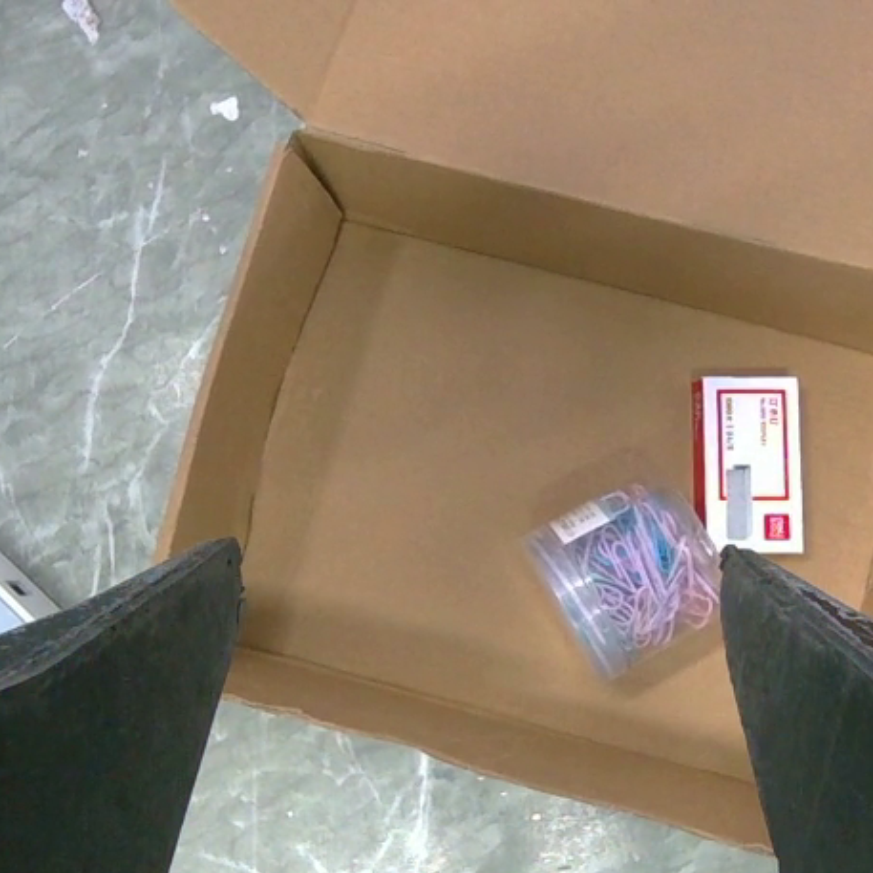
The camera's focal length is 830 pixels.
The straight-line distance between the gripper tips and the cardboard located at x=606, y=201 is 175 millimetres.
